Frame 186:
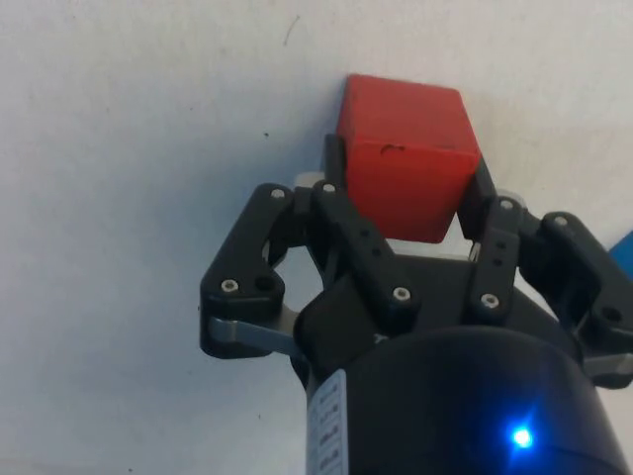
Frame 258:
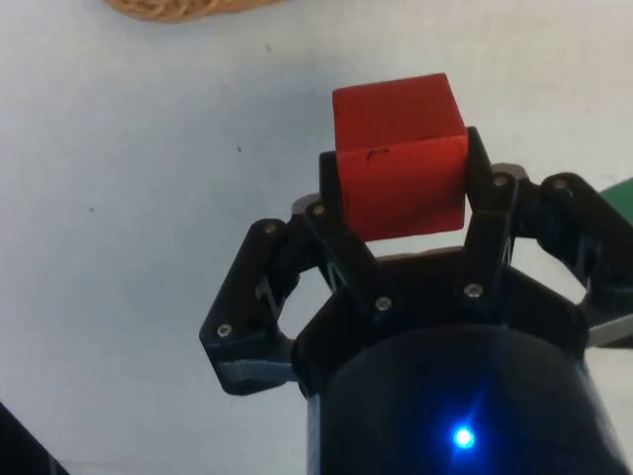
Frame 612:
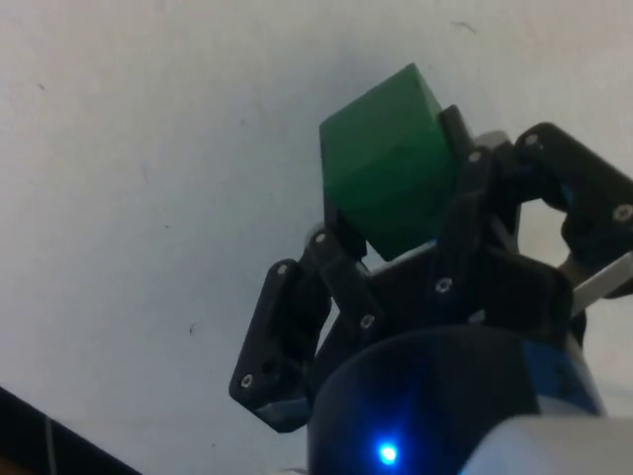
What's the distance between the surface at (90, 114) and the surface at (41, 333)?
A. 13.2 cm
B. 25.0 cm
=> B. 25.0 cm
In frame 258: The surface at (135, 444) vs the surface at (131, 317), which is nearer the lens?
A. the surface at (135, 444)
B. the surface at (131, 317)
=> B. the surface at (131, 317)
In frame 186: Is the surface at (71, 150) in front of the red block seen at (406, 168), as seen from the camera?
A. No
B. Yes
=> A. No
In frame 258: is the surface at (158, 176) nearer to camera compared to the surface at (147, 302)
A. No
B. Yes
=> B. Yes
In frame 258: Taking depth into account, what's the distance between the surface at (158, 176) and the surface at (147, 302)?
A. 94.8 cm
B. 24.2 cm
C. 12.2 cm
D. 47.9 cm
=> C. 12.2 cm
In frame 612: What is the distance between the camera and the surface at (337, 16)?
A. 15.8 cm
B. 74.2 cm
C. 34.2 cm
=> C. 34.2 cm
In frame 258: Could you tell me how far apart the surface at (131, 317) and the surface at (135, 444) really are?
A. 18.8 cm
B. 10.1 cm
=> A. 18.8 cm
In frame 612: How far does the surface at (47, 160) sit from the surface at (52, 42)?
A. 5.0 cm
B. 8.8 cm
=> B. 8.8 cm
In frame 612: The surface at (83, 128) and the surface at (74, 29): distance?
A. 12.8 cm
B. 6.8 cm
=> B. 6.8 cm
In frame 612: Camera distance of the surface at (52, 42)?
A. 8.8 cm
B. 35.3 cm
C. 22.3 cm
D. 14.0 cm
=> B. 35.3 cm
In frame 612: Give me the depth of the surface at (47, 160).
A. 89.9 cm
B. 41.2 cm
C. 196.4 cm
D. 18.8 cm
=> B. 41.2 cm
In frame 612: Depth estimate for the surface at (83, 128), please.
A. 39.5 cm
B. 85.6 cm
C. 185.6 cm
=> A. 39.5 cm
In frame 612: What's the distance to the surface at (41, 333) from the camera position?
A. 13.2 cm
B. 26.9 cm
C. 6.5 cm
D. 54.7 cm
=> D. 54.7 cm
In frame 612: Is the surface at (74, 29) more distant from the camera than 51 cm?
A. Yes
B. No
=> B. No
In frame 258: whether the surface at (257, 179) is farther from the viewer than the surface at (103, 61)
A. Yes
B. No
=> A. Yes
